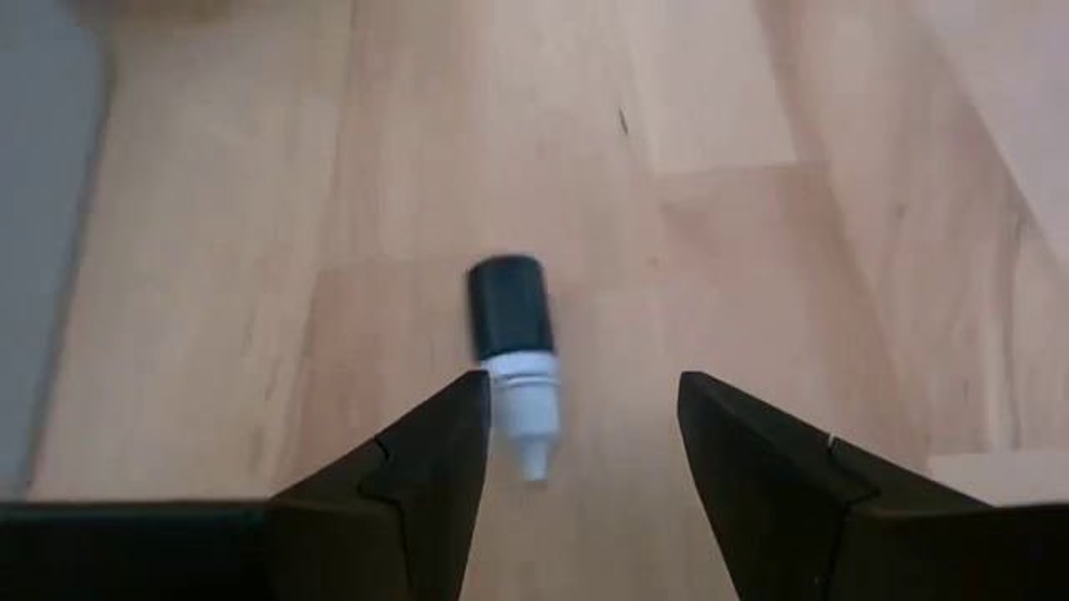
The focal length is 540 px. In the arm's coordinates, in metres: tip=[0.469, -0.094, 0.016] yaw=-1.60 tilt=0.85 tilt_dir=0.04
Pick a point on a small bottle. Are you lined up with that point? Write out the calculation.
Small bottle: pixel (506, 282)
Spot straight below the gripper: (589, 423)
Gap right in the picture ≈ -0.017 m
Gap up in the picture ≈ 0.028 m
Picture right, in the arm's axes = (cos(yaw), sin(yaw)) = (cos(-1.60), sin(-1.60)) = (-0.029, -1.000)
Picture up, in the arm's axes = (-sin(yaw), cos(yaw)) = (1.000, -0.029)
Move = gap right × picture right + gap up × picture up = -0.017 × (-0.029, -1.000) + 0.028 × (1.000, -0.029) = (0.028, 0.016) m
Goal = tip + move = (0.469, -0.094) + (0.028, 0.016) = (0.497, -0.078) m
Distance to move = √(0.028² + 0.016²) = 0.032 m
Lined up (within 0.02 m)? 0.032 ≥ 0.02, so no
